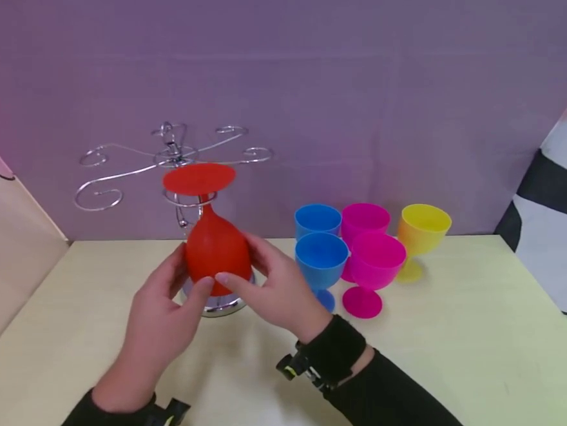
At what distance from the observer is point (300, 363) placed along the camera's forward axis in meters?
0.351

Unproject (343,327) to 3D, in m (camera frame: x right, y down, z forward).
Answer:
(0.071, 0.149, 0.357)

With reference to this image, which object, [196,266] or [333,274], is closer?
[196,266]

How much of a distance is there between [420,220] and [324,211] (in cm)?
17.1

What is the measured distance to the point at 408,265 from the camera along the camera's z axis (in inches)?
25.49

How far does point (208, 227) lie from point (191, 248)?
0.121ft

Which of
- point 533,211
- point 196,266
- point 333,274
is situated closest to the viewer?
point 196,266

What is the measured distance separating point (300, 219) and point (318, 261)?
99 millimetres

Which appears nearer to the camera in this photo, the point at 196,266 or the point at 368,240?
the point at 196,266

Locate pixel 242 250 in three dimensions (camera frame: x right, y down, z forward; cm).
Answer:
(-5.3, 5.3, 39.7)

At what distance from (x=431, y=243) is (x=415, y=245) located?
2.9cm

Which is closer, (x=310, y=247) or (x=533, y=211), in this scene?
(x=310, y=247)

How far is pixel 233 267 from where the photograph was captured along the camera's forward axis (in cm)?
38.2

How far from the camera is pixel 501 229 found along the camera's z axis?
698 mm

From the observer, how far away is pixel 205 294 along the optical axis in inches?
14.19

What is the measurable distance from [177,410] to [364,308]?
352mm

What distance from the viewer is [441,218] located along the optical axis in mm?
523

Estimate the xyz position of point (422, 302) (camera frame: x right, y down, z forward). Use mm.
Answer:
(264, 186, 567)

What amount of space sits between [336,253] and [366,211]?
117 millimetres

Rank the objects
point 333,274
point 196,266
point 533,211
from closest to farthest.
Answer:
point 196,266, point 333,274, point 533,211

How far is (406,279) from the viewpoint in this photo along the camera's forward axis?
2.009 feet

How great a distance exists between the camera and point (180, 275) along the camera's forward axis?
1.334ft

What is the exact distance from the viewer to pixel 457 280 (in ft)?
1.993
